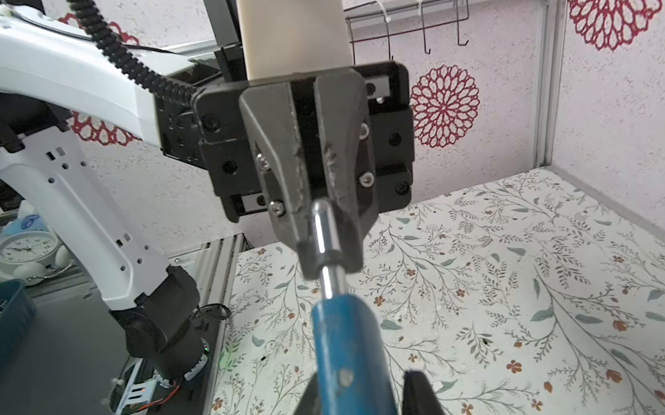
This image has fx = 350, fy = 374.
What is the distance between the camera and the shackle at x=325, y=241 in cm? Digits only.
9.2
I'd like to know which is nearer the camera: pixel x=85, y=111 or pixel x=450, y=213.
pixel x=85, y=111
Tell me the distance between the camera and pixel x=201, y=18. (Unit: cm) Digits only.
62.1
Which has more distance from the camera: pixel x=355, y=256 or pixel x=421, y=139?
pixel x=421, y=139
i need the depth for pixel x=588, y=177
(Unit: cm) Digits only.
68.1
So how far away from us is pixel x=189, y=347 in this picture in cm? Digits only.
50.5
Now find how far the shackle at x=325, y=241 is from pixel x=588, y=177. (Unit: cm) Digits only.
80.8
